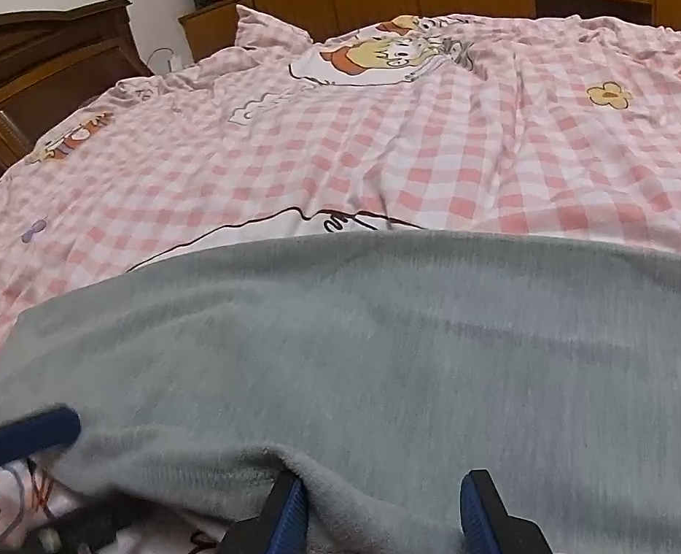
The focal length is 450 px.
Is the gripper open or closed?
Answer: The gripper is open, with its two fingers apart.
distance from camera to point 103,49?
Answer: roughly 1379 mm
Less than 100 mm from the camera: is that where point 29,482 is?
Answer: no
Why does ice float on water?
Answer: Ice floats because it is less dense than liquid water.
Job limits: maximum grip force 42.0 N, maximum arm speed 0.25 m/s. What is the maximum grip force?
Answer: 42.0 N
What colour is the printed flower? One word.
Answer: Yellow
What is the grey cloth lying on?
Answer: A bed with a pink checked cover
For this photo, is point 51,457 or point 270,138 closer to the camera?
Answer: point 51,457
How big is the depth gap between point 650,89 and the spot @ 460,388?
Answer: roughly 215 mm
